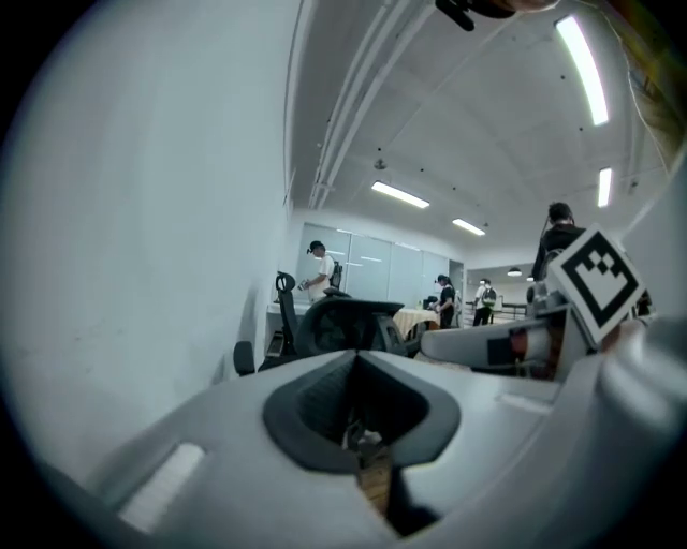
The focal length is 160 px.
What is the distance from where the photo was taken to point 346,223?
333.8cm

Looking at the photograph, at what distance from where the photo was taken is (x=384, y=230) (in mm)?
3645

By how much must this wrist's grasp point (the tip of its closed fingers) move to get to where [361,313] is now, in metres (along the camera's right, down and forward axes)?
(0.020, 0.051, 0.291)

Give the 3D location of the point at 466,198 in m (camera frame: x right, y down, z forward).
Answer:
(2.888, -1.836, 3.314)

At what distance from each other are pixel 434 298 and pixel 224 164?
4.486m

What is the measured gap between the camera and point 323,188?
2418 millimetres

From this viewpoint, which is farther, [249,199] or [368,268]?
[368,268]

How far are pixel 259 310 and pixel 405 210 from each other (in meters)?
3.850

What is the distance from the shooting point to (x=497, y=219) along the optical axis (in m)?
3.691

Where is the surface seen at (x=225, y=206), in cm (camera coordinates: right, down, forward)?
(-46.7, -25.0, 49.7)

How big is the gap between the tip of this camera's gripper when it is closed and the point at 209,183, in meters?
0.584

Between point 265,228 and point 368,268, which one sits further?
point 368,268

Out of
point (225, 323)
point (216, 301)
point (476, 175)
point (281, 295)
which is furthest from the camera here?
point (476, 175)

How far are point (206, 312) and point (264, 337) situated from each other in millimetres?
1430

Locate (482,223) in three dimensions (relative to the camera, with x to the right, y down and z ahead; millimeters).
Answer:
(3923, -1457, 3909)

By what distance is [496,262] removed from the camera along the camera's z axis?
12.394 ft

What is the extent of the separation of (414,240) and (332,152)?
2973 millimetres

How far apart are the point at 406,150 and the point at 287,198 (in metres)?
2.252

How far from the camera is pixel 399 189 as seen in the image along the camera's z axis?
2499 mm

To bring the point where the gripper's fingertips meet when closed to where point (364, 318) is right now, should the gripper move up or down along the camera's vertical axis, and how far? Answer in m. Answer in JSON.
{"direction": "down", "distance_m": 0.065}

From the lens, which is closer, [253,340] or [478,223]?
[253,340]

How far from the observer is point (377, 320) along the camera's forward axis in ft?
1.225

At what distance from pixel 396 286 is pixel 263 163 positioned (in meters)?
3.483

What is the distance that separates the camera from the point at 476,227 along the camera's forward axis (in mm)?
3189

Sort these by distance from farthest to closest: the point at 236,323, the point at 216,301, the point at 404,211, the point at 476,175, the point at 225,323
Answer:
the point at 404,211, the point at 476,175, the point at 236,323, the point at 225,323, the point at 216,301

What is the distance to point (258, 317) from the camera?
1316 mm

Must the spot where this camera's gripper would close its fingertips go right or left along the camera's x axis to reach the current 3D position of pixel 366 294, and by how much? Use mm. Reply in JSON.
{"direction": "right", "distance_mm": 349}
